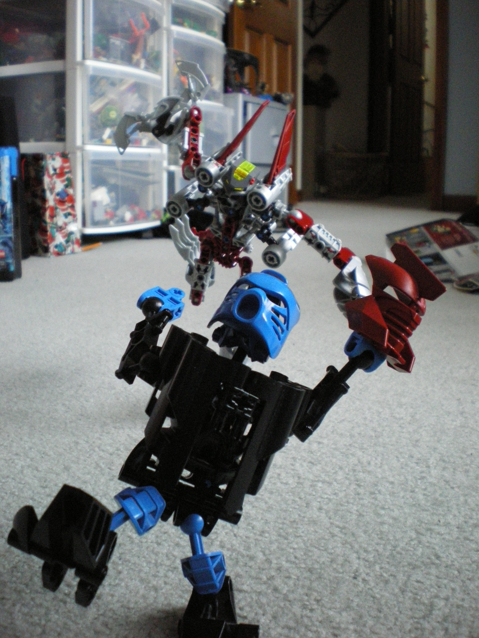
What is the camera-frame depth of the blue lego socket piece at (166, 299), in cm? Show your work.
Opposite edges: (136, 304), (184, 304)
Actual span parallel to the image plane ≈ 2.2 cm
Span in pixels = 184 - 136 = 48 px
Focal length ≈ 660 px
Depth = focal length × actual span / span in pixels = 660 × 2.2 / 48 = 30.3 cm
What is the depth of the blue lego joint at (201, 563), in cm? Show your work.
Opposite edges: (195, 514), (208, 594)
Actual span parallel to the image plane ≈ 3.5 cm
Span in pixels = √((208 - 195)² + (594 - 514)²) = 81 px
Depth = focal length × actual span / span in pixels = 660 × 3.5 / 81 = 28.5 cm
